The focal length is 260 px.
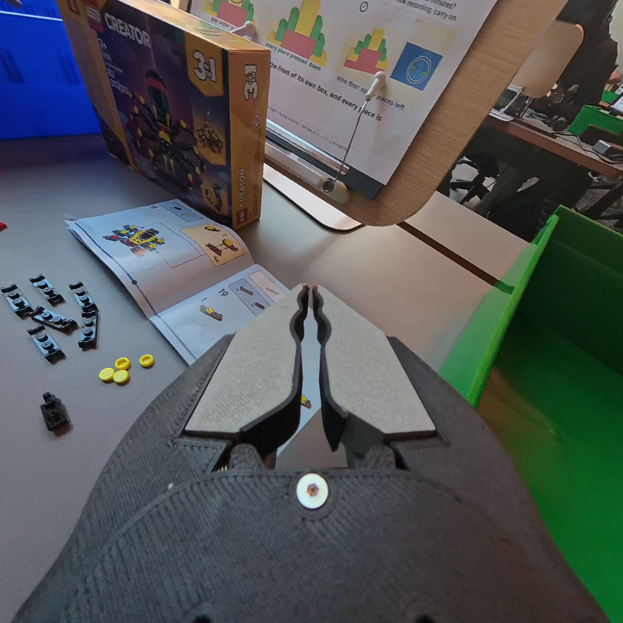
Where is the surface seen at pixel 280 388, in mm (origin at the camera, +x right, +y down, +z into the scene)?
(-9, 22, 75)

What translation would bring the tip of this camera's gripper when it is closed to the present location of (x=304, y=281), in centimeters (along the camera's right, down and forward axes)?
(-0.7, -1.5, 10.0)

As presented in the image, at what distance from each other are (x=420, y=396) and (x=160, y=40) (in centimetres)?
28.3

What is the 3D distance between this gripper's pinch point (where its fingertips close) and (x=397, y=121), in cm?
17.2

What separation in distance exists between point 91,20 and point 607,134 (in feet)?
6.106

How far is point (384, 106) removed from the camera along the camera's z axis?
0.218 metres

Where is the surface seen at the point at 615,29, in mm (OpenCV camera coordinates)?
(2983, -2767, 2563)

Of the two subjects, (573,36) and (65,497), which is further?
(573,36)

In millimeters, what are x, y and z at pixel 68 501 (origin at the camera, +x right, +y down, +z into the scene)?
(-117, 92, 126)

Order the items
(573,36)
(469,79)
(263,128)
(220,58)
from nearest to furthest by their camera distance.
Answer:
(220,58) < (469,79) < (263,128) < (573,36)

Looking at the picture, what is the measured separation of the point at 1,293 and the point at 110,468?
0.216 meters

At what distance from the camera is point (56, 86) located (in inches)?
11.04

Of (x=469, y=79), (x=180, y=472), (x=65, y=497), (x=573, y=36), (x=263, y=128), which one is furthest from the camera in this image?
(x=573, y=36)

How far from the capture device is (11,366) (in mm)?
155

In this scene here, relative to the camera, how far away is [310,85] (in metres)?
0.240

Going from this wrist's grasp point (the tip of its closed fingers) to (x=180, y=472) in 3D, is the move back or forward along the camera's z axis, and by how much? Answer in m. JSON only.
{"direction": "back", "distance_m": 0.097}

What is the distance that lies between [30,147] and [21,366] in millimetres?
286

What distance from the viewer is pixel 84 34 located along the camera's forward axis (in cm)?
22.5

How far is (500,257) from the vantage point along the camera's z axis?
0.366 metres

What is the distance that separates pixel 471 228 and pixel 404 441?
43.7 cm

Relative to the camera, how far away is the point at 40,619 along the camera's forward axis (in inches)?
1.52

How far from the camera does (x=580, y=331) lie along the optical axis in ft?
0.883

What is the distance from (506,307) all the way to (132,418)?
212 mm

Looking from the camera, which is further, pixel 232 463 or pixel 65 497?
pixel 65 497

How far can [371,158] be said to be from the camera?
0.229 metres

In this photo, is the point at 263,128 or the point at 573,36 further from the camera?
the point at 573,36

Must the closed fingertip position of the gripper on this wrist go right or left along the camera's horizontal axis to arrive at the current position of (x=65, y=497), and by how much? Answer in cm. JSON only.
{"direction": "left", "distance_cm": 11.9}
